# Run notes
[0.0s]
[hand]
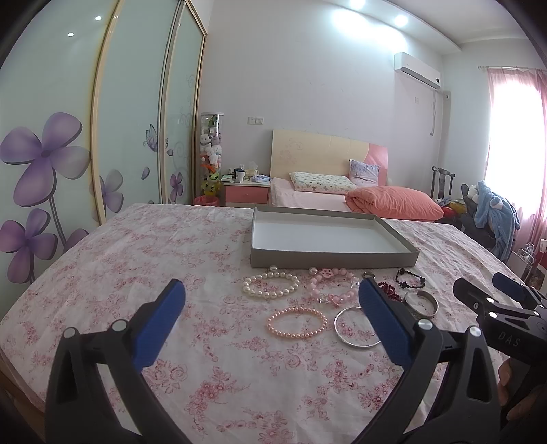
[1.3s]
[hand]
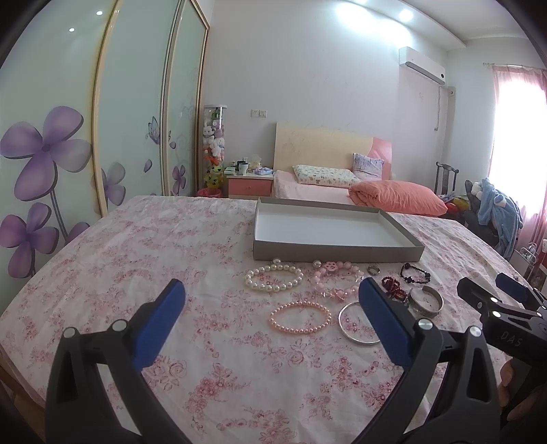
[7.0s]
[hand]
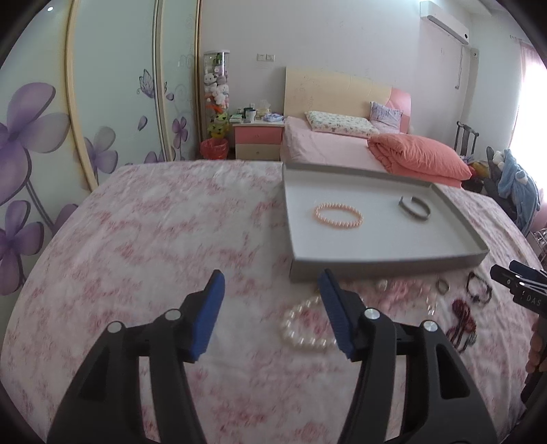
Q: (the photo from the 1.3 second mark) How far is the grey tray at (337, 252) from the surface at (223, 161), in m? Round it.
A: Roughly 2.1 m.
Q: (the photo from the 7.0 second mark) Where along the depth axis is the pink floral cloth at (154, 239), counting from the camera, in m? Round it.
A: Roughly 0.2 m.
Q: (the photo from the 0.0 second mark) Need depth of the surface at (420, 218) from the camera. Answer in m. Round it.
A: Roughly 1.3 m.
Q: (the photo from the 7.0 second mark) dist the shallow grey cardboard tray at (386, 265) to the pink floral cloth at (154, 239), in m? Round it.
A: Roughly 0.3 m.
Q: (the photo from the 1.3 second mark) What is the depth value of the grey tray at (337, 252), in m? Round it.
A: Roughly 0.3 m.
